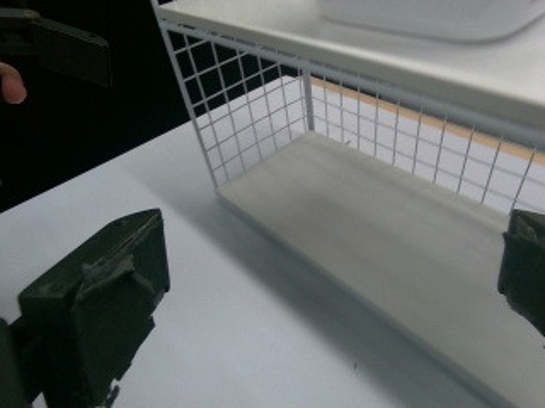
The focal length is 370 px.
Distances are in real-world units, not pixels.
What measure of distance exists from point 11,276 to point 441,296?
41.1 cm

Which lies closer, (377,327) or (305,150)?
(377,327)

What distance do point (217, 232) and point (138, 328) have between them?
316 mm

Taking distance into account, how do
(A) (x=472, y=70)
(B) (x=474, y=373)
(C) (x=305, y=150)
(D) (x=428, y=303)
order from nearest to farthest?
(A) (x=472, y=70), (B) (x=474, y=373), (D) (x=428, y=303), (C) (x=305, y=150)

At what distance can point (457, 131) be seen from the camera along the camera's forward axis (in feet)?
1.484

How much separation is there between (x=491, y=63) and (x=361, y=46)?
5.9 centimetres

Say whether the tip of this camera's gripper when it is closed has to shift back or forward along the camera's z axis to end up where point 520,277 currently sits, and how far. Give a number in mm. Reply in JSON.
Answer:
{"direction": "back", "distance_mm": 33}

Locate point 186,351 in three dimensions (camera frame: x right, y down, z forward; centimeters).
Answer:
(-6.7, 11.7, 29.9)

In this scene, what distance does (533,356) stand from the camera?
0.231 m

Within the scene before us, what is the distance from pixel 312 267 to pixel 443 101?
0.710 ft

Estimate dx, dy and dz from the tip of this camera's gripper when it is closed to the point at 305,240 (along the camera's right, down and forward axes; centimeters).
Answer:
(1.4, 2.7, 22.9)

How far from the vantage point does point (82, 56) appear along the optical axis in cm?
20.2

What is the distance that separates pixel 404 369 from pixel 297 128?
340 millimetres

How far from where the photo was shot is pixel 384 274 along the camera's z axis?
0.980 feet

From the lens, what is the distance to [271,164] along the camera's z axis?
17.27 inches

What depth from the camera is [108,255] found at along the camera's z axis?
69mm

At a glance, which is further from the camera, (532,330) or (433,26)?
(532,330)

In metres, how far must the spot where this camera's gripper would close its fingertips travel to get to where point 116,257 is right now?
0.062

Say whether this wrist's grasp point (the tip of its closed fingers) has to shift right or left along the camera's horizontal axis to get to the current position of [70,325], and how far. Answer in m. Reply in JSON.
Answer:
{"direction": "left", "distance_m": 0.047}

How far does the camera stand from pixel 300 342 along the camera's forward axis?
286 mm

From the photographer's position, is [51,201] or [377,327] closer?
[377,327]

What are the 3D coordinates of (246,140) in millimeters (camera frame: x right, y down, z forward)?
(-34, -86, 505)

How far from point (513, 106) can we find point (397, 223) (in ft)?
0.722

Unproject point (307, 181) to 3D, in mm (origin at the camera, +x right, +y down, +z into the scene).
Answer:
(39, -25, 404)

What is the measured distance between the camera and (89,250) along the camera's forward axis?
0.070 meters

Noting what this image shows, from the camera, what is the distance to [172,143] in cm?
53.9

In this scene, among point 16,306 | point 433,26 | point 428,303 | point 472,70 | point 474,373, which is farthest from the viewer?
point 16,306
